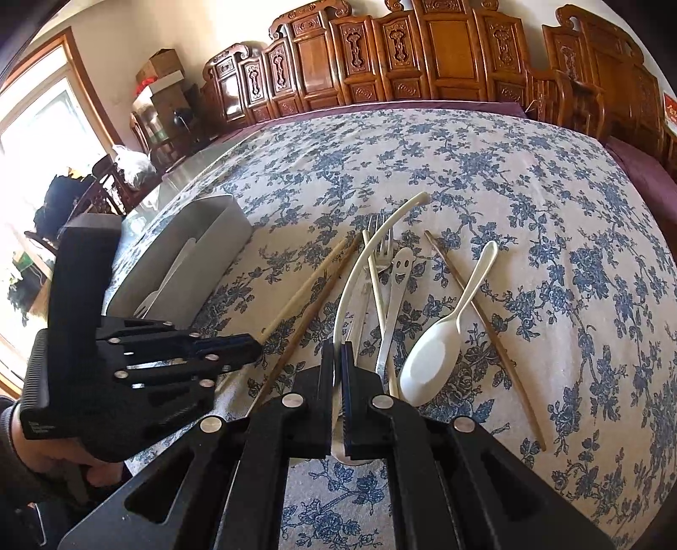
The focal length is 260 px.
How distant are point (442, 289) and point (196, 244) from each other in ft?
0.78

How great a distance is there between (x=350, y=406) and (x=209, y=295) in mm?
241

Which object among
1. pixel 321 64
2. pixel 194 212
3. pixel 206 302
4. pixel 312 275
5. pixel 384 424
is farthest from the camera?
pixel 321 64

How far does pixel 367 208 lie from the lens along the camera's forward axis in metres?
0.29

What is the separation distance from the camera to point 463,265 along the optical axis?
204mm

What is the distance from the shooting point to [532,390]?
124 mm

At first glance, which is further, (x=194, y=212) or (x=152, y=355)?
(x=194, y=212)

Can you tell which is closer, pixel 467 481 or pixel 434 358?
pixel 467 481

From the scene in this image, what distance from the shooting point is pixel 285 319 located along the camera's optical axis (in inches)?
8.57

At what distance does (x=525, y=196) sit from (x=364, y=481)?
1.054 ft

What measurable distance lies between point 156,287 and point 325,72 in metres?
1.35

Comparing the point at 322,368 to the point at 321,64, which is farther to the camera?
the point at 321,64

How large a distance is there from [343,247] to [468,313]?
0.443 feet

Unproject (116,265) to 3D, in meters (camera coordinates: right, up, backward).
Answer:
(-0.513, 0.029, -0.442)

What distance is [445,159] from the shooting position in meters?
0.32

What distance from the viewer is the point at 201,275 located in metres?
0.25

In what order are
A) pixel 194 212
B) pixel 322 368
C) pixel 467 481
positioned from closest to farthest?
1. pixel 467 481
2. pixel 322 368
3. pixel 194 212

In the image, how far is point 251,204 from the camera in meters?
0.38

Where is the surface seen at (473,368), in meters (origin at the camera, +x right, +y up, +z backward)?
(0.090, -0.061, -0.148)

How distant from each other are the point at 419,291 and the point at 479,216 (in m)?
0.12

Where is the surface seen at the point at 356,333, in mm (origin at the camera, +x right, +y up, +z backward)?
(13, -43, -191)

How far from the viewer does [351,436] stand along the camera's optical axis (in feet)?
0.22

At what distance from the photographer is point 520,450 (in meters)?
0.10
